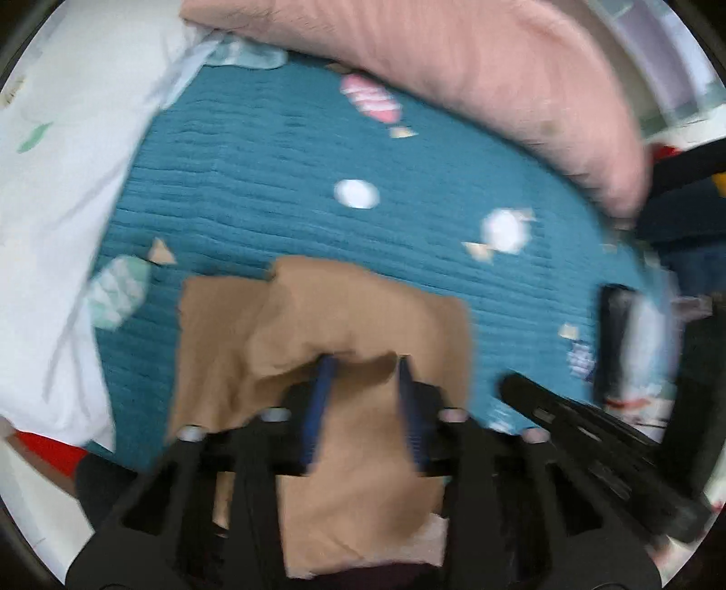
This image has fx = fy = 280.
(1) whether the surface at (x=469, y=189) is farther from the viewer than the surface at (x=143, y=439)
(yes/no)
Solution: yes
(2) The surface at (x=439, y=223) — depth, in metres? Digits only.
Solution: 0.341
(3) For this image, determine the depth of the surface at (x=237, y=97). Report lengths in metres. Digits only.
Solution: 0.269
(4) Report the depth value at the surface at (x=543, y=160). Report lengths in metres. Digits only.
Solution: 0.416
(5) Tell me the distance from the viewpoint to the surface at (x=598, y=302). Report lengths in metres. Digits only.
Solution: 0.454
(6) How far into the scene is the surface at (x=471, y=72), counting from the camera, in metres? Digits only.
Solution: 0.258
